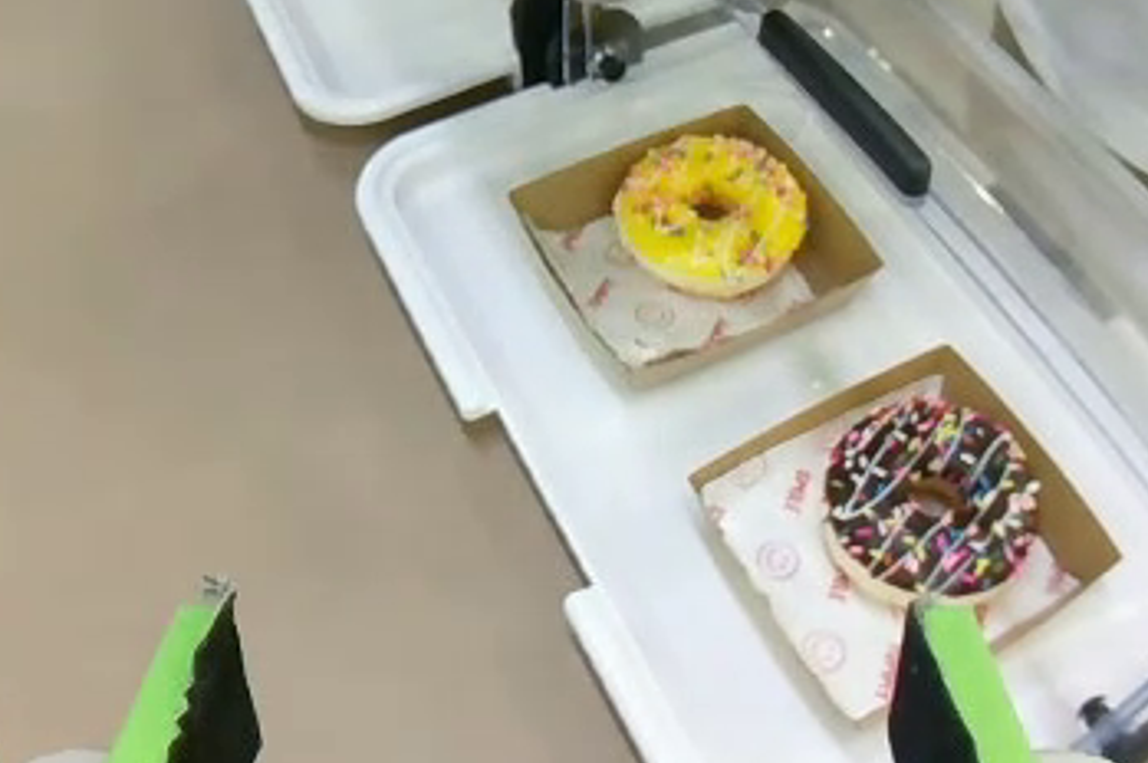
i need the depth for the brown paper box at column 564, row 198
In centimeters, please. 60.8 centimeters
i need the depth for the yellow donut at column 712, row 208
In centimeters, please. 59.2 centimeters
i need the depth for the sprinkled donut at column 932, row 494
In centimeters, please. 46.4 centimeters
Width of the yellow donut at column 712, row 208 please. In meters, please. 0.090 meters
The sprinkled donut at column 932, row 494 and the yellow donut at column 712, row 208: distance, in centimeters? 19.3 centimeters
